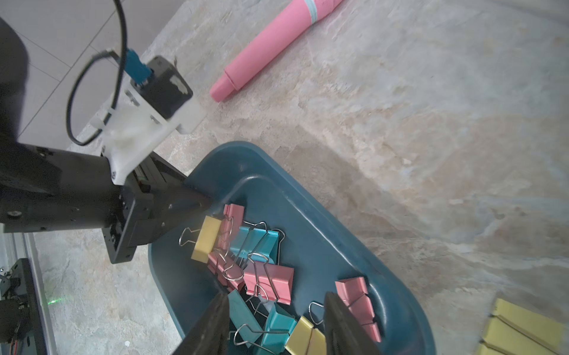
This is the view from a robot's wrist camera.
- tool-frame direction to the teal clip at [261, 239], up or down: down
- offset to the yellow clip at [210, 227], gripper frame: left by 83 millimetres, then down by 63 millimetres, then forward by 137 millimetres
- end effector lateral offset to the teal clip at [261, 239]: left by 17 millimetres
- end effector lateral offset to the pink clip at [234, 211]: left by 53 millimetres
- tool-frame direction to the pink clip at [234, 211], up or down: down
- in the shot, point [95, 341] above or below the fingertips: below
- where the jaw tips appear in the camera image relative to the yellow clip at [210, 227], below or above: below
